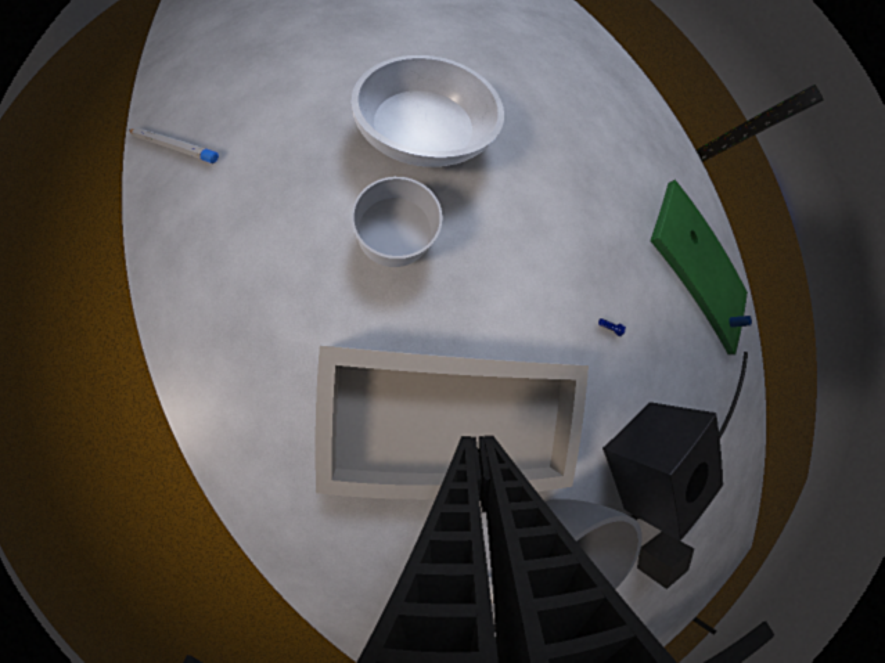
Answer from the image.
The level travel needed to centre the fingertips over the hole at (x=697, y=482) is 149 mm.
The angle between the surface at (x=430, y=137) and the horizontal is 0 degrees.
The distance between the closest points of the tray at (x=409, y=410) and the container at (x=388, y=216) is 42 mm.
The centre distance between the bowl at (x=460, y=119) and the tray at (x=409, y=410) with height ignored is 178 mm.
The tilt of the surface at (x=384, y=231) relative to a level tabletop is 0 degrees.
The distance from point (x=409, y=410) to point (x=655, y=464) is 144 mm.
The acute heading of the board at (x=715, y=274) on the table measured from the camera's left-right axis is 36 degrees.
